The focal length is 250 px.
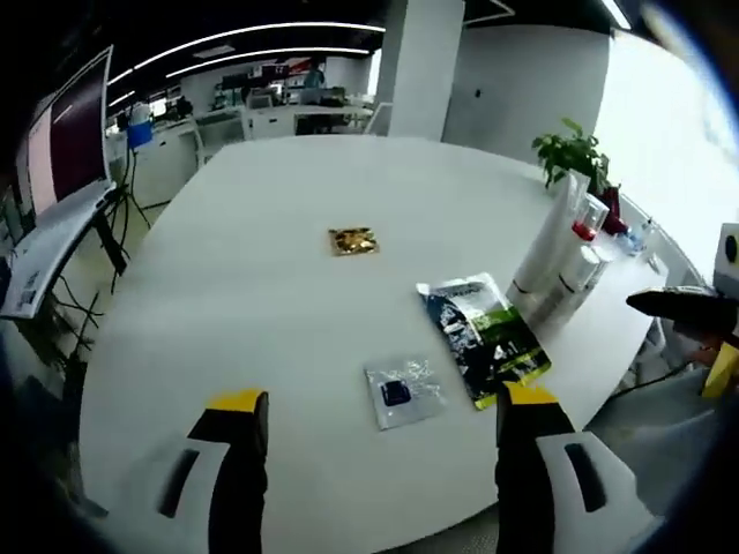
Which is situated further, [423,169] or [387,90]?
[387,90]

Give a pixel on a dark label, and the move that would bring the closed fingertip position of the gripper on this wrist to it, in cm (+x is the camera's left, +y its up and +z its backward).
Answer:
[403, 391], offset (-2.7, -4.9, -7.1)

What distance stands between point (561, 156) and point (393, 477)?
3.526 feet

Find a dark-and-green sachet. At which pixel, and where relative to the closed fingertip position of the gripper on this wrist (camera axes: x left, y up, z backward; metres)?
(485, 336), offset (-0.122, -0.014, -0.117)

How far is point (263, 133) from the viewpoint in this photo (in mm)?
1779

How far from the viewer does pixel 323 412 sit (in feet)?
0.573

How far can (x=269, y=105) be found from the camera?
2.820 metres

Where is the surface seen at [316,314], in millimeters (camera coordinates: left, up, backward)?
(61, -39, -248)

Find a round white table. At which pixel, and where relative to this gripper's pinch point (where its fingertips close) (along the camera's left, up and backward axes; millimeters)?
(231, 300), offset (162, 24, -120)

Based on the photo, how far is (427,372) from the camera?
0.696 ft

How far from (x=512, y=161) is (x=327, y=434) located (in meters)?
1.510

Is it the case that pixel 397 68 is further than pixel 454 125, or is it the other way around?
pixel 454 125

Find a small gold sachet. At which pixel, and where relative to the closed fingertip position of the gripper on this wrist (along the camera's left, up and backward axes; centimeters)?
[352,240], offset (3.0, 10.3, -22.3)

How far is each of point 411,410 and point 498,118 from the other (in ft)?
10.894

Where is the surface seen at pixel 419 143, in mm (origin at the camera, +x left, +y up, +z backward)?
(-195, 590, -957)

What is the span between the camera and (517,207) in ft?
1.829

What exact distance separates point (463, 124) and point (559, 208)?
3.512 meters

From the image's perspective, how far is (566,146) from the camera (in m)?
0.626

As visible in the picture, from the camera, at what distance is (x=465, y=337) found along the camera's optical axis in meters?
0.240

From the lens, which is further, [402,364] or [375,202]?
[375,202]

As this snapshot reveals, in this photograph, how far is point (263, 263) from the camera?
0.293m
